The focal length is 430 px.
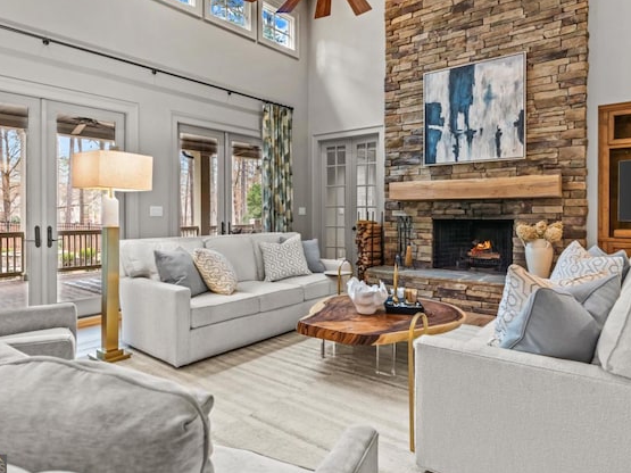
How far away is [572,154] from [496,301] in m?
1.74

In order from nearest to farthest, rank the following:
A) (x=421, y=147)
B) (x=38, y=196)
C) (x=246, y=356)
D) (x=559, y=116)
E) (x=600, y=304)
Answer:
(x=600, y=304), (x=246, y=356), (x=38, y=196), (x=559, y=116), (x=421, y=147)

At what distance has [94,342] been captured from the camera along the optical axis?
12.1 feet

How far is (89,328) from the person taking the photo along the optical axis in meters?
4.24

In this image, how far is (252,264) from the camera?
14.5ft

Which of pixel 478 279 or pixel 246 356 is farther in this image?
pixel 478 279

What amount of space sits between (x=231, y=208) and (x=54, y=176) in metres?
2.30

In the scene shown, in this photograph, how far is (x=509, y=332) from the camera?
1742 mm

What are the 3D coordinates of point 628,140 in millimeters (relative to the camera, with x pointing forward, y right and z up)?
(4480, 3133, 965)

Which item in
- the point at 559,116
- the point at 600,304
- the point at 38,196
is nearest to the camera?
the point at 600,304

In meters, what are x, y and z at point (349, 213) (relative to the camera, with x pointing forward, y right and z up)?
(6.64, 0.52, 0.36)

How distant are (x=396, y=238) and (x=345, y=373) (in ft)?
10.4

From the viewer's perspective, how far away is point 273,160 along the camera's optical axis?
6236 mm

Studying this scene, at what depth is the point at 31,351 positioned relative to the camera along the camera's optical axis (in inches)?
73.1

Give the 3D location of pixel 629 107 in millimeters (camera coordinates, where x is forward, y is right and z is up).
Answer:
(4464, 3133, 1291)

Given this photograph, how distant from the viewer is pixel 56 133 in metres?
4.12

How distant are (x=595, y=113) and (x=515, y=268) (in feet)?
12.1

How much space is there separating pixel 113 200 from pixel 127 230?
157 centimetres

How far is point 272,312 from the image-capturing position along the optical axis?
12.5 feet

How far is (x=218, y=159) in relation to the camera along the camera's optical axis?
228 inches

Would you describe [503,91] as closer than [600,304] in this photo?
No

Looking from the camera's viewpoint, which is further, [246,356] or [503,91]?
[503,91]

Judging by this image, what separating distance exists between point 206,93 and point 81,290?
9.17 ft
